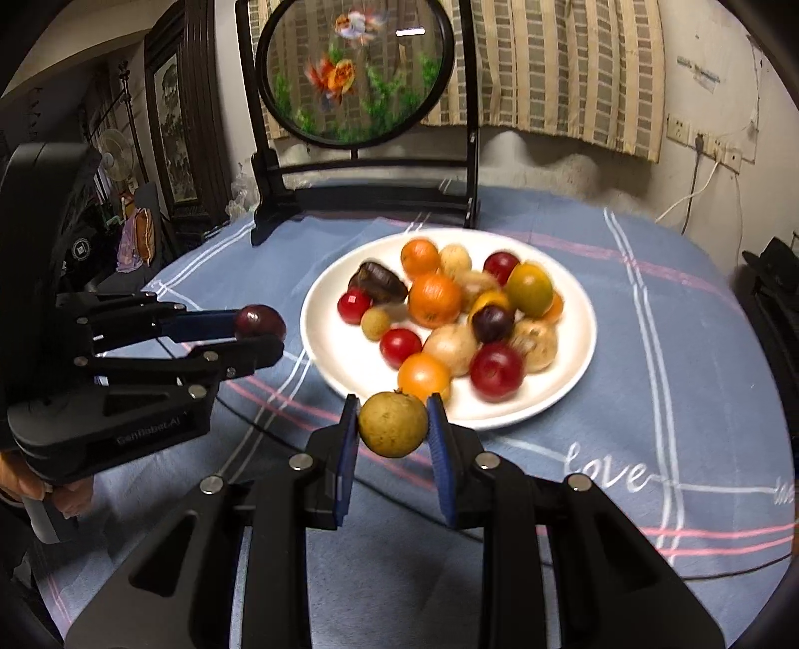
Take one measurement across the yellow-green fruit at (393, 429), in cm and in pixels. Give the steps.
Physical span ≈ 2.5 cm
Edges: (393, 392), (393, 458)
Span in the image = 458 - 392 = 66 px
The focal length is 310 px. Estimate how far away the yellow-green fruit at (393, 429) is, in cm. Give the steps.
Depth = focal length · physical span / span in the image = 310 · 2.5 / 66 = 11.7 cm
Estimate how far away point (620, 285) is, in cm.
27.6
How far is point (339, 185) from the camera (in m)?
0.440
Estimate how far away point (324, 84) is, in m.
0.325
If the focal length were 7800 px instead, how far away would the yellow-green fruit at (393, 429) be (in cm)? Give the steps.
Depth = focal length · physical span / span in the image = 7800 · 2.5 / 66 = 295.5 cm
